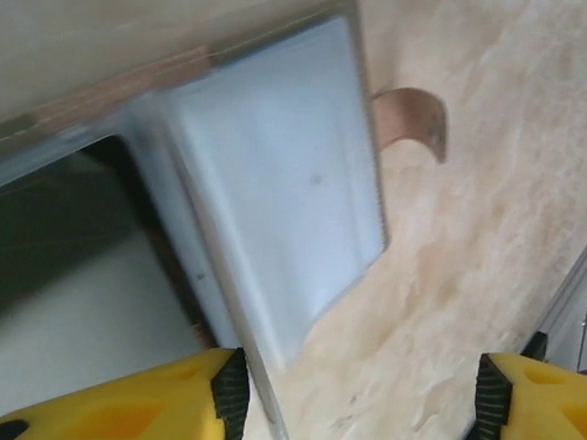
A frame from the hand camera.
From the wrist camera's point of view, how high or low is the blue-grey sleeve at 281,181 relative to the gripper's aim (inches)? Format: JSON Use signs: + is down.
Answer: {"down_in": -0.5}
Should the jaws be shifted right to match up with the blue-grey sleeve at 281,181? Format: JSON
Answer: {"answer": false}
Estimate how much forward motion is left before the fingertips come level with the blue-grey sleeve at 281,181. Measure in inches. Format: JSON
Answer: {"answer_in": 2.4}
